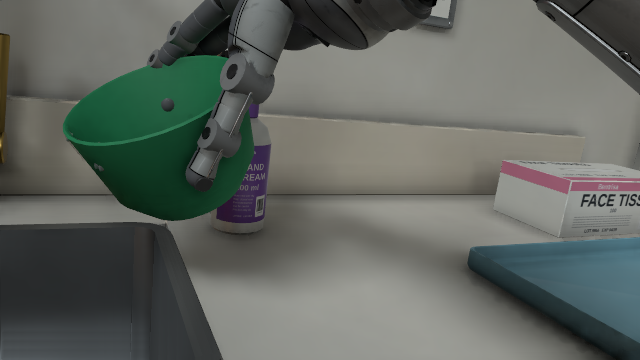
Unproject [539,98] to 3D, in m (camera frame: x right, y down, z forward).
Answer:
(0.347, -0.129, 0.787)

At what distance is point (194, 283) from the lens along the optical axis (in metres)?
0.365

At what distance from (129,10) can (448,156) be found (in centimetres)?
45.6

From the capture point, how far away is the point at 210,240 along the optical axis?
452mm

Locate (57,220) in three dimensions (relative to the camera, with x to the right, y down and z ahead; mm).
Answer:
(-240, 37, 456)

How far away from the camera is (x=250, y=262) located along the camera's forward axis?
414 millimetres

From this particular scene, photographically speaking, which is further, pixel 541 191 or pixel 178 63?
pixel 541 191

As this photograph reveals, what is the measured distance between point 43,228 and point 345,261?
26.3 centimetres

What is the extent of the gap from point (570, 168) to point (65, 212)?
60.8 centimetres

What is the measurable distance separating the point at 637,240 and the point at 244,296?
17.91 inches

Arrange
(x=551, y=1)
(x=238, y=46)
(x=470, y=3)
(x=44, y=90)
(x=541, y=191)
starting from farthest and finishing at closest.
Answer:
(x=470, y=3) → (x=541, y=191) → (x=44, y=90) → (x=238, y=46) → (x=551, y=1)

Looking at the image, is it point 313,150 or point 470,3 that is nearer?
point 313,150

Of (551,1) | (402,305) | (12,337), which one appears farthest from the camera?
(12,337)

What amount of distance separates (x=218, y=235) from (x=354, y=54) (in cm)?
30.8

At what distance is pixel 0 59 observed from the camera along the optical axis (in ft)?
1.407

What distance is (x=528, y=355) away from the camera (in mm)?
321

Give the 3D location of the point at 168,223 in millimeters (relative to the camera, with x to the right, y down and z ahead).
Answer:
(-147, 42, 482)

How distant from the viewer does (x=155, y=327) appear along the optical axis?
43.9cm

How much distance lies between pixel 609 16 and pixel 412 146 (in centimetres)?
55.7

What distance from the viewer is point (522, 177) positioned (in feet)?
2.093

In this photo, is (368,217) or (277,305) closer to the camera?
(277,305)

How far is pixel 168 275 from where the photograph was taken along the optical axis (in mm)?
371

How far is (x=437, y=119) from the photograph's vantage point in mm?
718
